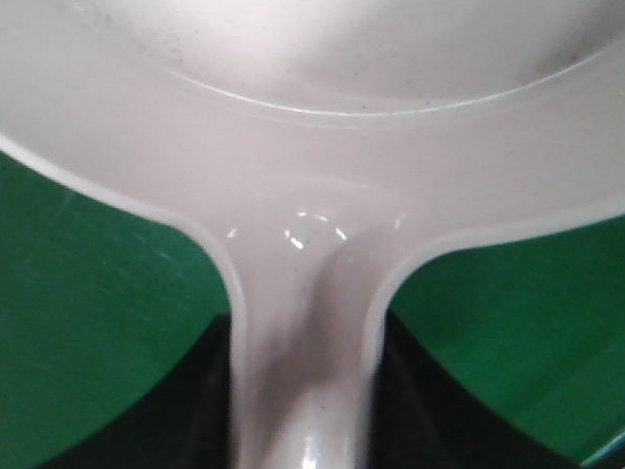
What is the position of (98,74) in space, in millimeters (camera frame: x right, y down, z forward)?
(-49, -37, 119)

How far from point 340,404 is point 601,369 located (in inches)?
6.05

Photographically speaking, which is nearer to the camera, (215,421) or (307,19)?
(215,421)

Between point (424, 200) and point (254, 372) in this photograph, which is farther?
point (424, 200)

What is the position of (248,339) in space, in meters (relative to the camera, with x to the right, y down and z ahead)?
(-0.012, 0.020, 0.102)

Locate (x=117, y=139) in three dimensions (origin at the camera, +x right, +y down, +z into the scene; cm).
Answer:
(-4.2, -2.0, 11.2)

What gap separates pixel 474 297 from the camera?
0.189m

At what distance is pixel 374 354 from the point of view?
0.321ft

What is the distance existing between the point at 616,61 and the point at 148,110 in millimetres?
104

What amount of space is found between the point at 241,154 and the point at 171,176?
0.018 metres

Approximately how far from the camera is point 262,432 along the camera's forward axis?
7.2 centimetres

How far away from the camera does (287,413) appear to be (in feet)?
0.256

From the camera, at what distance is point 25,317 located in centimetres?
22.3

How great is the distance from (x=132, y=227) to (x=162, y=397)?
0.413 ft

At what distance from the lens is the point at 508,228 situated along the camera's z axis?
11.3cm

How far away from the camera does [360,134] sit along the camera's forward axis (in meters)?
0.146

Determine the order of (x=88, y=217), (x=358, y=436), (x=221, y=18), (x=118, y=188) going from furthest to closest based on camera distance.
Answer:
(x=88, y=217) → (x=221, y=18) → (x=118, y=188) → (x=358, y=436)

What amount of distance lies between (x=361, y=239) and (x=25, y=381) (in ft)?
0.664

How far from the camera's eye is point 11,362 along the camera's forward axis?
23.6cm

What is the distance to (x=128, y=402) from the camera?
23.5cm

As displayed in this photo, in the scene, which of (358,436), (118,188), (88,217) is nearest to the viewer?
(358,436)

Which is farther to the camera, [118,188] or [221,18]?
[221,18]

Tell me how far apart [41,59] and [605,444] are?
224mm
